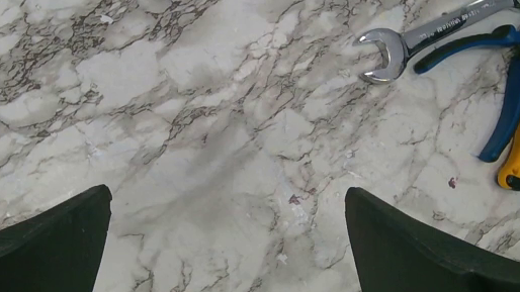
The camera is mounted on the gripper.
the on-screen vertical direction for getting the wrench seen at (398, 47) to the yellow utility knife seen at (519, 174) is down
The correct sideways move for the gripper to avoid the yellow utility knife seen at (519, 174) is to the left.
The correct sideways move for the gripper to avoid the wrench seen at (398, 47) is to the left.
